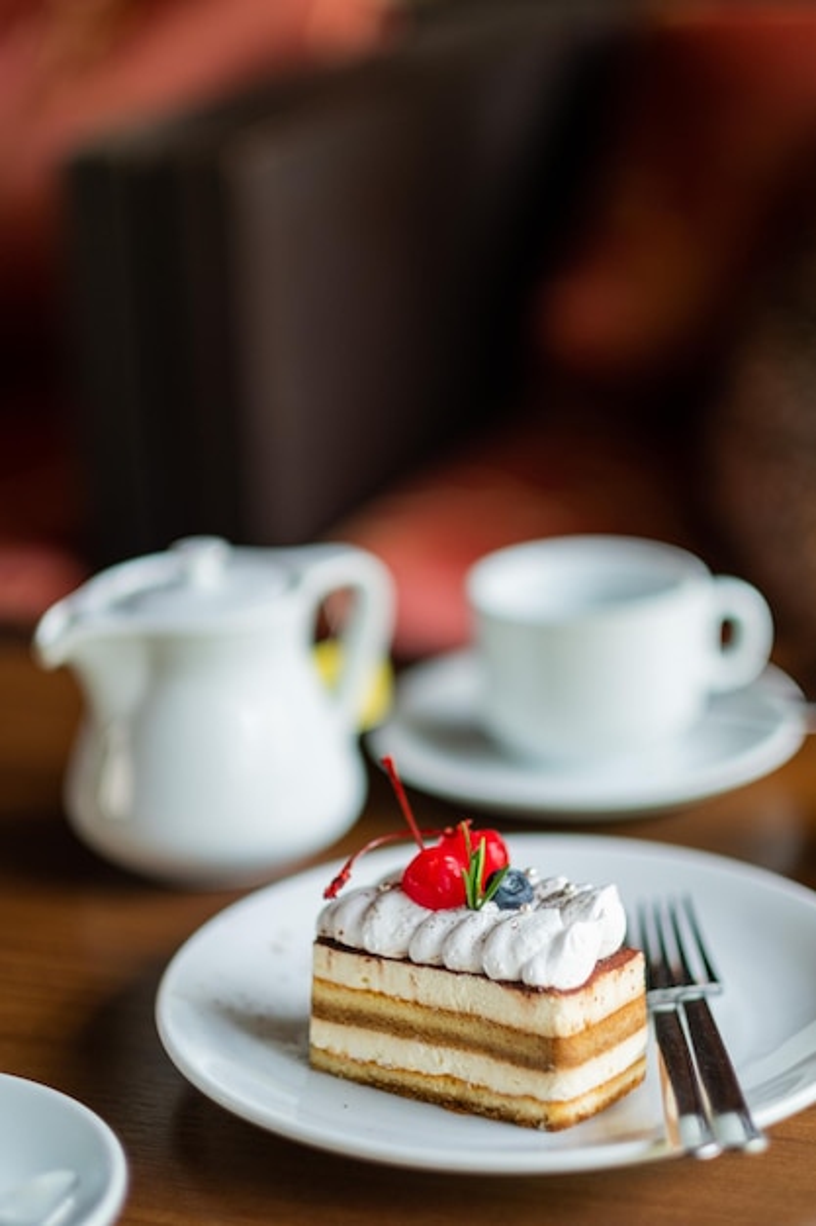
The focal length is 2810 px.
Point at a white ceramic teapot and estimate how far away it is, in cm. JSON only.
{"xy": [218, 706], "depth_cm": 88.7}
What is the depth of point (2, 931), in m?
0.86
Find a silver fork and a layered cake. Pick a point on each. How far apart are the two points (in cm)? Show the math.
Silver fork: at (693, 1009), depth ~ 74.9 cm
Layered cake: at (478, 986), depth ~ 71.8 cm
Gap in the image plane ~ 5.9 cm
Depth gap = 74.9 - 71.8 = 3.1 cm
Total distance = sqrt(gap in the image plane**2 + depth gap**2) = sqrt(5.9**2 + 3.1**2) = 6.7 cm
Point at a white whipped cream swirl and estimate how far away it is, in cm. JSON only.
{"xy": [486, 933], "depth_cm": 72.0}
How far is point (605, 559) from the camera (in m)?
1.01
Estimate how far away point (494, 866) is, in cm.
74.1
